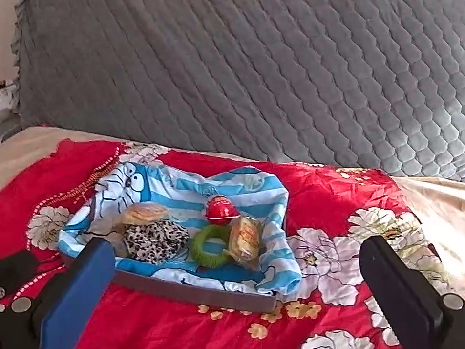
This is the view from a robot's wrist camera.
Measuring sideways from the leopard-print scrunchie, which edge of the frame, right or left, could a ruler reach in the shortest distance?
=> Left.
Would turning the camera right swing it away from or toward the leopard-print scrunchie?
=> Away from.
